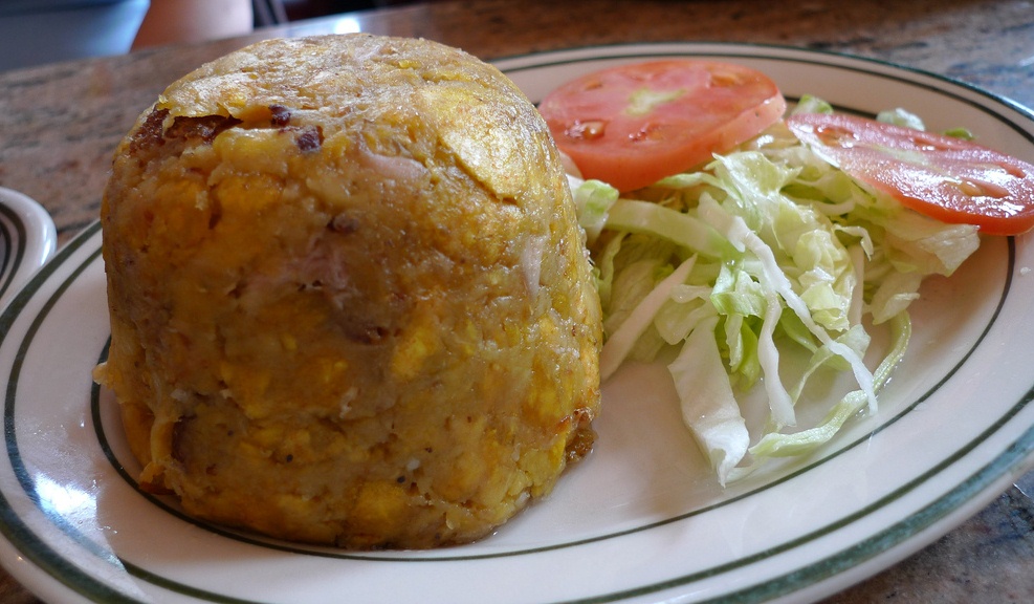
Input: Give me the width of the mashed plantain mound, please. [cm] Number only.
Output: 9.4
Input: How long is the tomato slice @ (658, 117), measured along its longest visible side, in cm? Number only.
Output: 6.4
Input: Set the gripper width for the shredded lettuce: how wide is it, in cm? Number only.
Output: 9.2
Input: How far is the shredded lettuce @ (762, 285) to the mashed plantain mound @ (347, 295), in cm? Number only.
Output: 11.0
Input: Which is closer to where the photo was taken from, the mashed plantain mound or the tomato slice @ (658, 117)?
Output: mashed plantain mound
